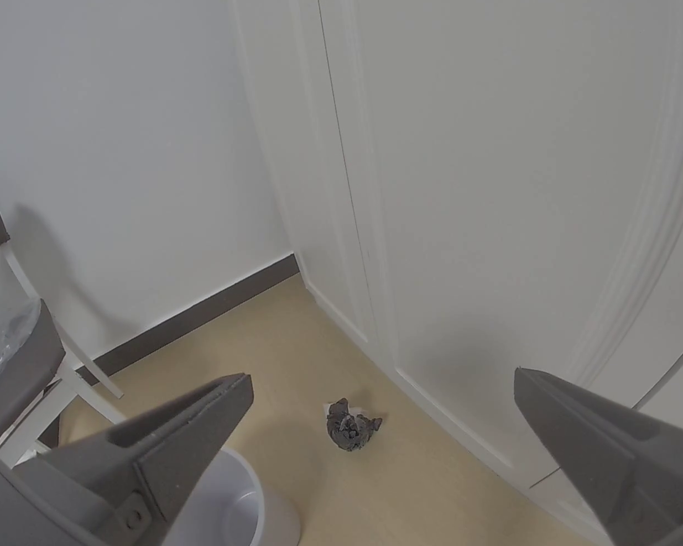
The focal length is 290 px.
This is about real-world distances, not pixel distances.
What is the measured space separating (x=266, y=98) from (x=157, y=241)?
1.927 ft

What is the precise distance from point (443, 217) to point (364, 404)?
588 millimetres

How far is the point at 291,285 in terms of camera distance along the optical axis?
1.118m

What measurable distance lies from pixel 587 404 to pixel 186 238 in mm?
991

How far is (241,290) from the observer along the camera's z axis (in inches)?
41.80

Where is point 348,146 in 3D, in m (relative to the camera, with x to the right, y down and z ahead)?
(0.006, -0.159, 0.340)

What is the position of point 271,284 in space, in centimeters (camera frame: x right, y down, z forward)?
(-27.5, 4.7, 111.9)

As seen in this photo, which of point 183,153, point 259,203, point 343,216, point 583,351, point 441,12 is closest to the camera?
point 441,12

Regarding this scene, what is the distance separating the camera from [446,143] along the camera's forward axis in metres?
0.213

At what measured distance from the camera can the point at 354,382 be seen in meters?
0.754

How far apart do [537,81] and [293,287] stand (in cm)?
104.5

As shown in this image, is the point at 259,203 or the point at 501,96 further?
the point at 259,203

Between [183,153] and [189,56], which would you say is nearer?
[189,56]

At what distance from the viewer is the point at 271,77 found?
0.426 m

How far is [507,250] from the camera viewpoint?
21.5cm

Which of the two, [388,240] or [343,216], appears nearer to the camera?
[388,240]

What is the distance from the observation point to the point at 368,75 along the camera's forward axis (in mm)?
244

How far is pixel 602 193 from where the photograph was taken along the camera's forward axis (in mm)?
125

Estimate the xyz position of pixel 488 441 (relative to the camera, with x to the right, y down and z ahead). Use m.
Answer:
(0.242, 0.301, 0.422)

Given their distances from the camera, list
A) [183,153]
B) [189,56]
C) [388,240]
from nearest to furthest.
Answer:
[388,240]
[189,56]
[183,153]

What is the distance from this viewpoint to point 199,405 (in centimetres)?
7.4

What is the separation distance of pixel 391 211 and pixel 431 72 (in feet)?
0.560

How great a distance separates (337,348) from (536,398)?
80.4cm
